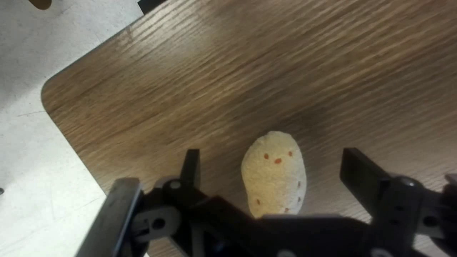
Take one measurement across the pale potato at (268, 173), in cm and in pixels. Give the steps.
Physical span ≈ 4.1 cm
Endpoints: (241, 176), (305, 171)
Span in the image = √((305 − 241)² + (176 − 171)²) = 64 px
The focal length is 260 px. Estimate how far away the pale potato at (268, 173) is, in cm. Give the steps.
Distance from the camera = focal length × physical span ÷ span in the image = 260 × 4.1 ÷ 64 = 16.7 cm
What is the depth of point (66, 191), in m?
1.026
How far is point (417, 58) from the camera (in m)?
0.167
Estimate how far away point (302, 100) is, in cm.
18.0
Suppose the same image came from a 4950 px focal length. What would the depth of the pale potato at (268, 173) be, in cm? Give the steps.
Distance from the camera = focal length × physical span ÷ span in the image = 4950 × 4.1 ÷ 64 = 317.1 cm
